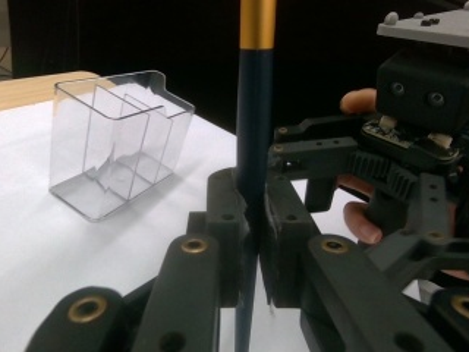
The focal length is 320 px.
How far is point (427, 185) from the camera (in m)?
0.137
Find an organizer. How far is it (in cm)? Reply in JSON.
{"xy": [120, 121], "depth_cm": 22.5}
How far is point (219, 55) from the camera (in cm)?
91.3
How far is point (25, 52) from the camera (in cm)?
117.5
